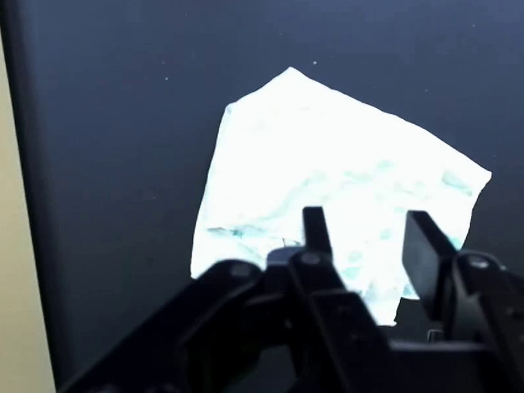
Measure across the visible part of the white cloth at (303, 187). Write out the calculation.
Actual size: about 22.7 cm
Edge pixels: (210, 164), (468, 230)
Size in pixels = sqrt((468 - 210)^2 + (230 - 164)^2) = 266 px
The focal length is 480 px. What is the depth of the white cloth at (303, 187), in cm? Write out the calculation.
Distance from the camera = focal length * actual size / size in pixels = 480 * 22.7 / 266 = 41.0 cm
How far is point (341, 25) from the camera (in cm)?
39.1
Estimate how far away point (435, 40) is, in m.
0.403
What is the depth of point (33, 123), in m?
0.368
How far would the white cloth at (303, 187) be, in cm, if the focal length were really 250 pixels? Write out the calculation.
Distance from the camera = focal length * actual size / size in pixels = 250 * 22.7 / 266 = 21.3 cm
